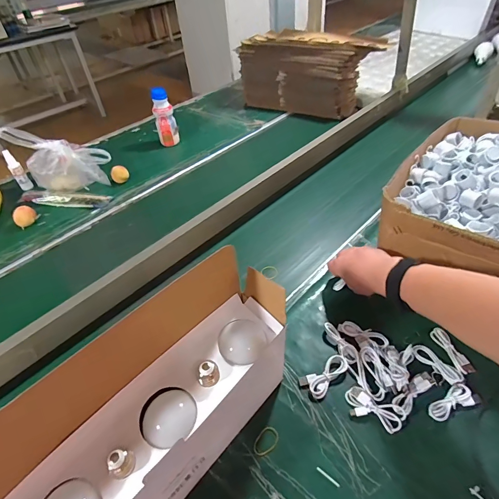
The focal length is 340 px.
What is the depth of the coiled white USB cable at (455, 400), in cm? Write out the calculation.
Edges: (428, 413), (471, 391)
True size ≈ 6.6 cm
Size in the image = √((471 − 428)² + (413 − 391)²) = 48 px
Depth = focal length × true size ÷ size in the image = 340 × 6.6 ÷ 48 = 46.8 cm
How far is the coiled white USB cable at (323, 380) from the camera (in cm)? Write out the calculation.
Edges: (301, 388), (345, 358)
True size ≈ 7.9 cm
Size in the image = √((345 − 301)² + (388 − 358)²) = 53 px
Depth = focal length × true size ÷ size in the image = 340 × 7.9 ÷ 53 = 50.7 cm
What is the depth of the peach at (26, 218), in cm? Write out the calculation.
Edges: (12, 217), (37, 217)
True size ≈ 6.3 cm
Size in the image = 37 − 12 = 25 px
Depth = focal length × true size ÷ size in the image = 340 × 6.3 ÷ 25 = 85.7 cm
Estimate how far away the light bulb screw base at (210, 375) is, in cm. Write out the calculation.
Edges: (208, 360), (208, 387)
True size ≈ 3.0 cm
Size in the image = 387 − 360 = 27 px
Depth = focal length × true size ÷ size in the image = 340 × 3.0 ÷ 27 = 37.8 cm
